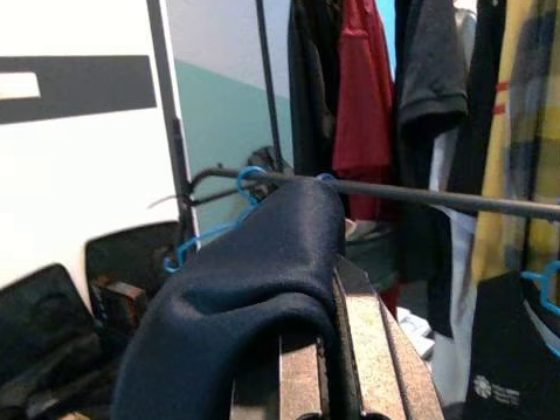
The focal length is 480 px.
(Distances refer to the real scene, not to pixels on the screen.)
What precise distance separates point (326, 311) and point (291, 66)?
84.2 centimetres

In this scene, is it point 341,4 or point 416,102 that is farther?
point 341,4

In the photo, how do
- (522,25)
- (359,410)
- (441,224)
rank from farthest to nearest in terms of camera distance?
1. (441,224)
2. (522,25)
3. (359,410)

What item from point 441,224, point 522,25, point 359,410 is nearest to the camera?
point 359,410

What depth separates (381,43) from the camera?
2.679ft

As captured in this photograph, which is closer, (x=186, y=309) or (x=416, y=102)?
(x=186, y=309)

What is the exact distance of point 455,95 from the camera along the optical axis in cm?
60.0

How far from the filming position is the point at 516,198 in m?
0.568

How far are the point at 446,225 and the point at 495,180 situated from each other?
16.5cm

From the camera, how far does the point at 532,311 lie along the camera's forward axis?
1.758 feet

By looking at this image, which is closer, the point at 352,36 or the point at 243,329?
the point at 243,329

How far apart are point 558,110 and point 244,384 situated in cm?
56.1

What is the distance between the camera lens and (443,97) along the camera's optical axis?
23.99 inches

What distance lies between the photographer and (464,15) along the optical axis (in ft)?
2.120

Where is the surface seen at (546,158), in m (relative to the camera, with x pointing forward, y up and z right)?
(0.540, 0.059, 0.303)

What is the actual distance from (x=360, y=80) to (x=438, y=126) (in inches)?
7.16

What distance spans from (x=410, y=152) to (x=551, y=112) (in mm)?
235

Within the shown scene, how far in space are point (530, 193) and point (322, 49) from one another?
46.7 cm

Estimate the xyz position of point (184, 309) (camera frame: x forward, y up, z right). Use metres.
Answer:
(0.085, -0.018, -0.017)

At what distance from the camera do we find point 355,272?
0.092 metres

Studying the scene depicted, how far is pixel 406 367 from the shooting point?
70mm

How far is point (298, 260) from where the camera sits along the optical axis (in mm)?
90

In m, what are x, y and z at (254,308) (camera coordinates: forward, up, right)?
(0.078, -0.016, -0.004)
